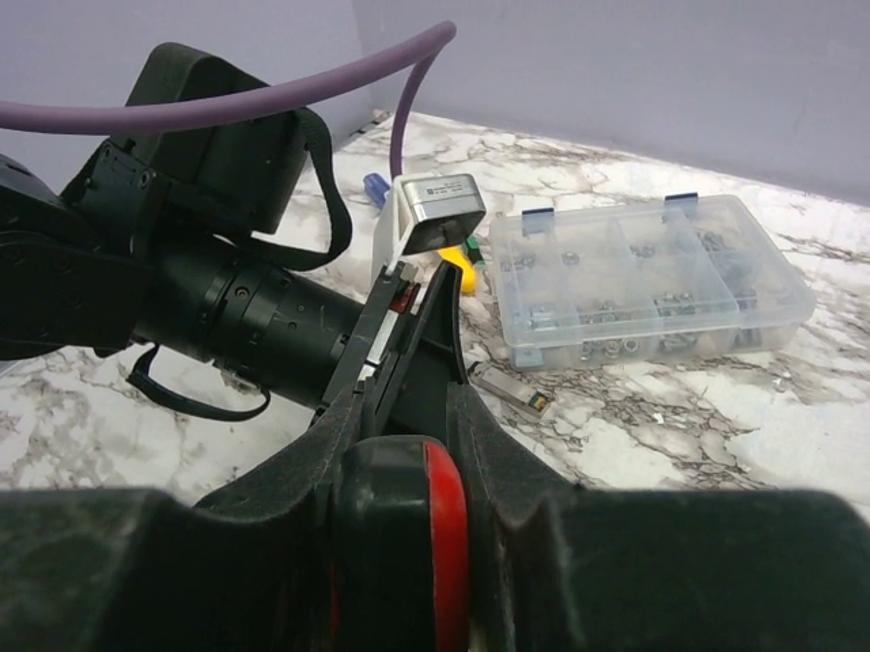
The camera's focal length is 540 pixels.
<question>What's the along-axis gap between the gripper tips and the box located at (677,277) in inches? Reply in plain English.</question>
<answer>Around 7.5 inches forward.</answer>
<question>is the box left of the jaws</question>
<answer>no</answer>
